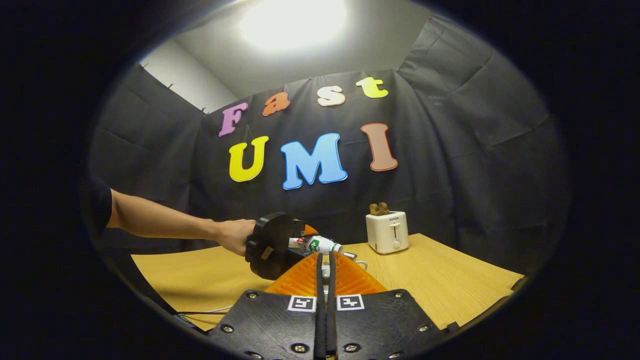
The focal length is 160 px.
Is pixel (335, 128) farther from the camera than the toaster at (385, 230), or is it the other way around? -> pixel (335, 128)
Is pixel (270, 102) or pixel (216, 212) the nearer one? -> pixel (216, 212)
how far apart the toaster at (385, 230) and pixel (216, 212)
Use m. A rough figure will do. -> 0.98 m
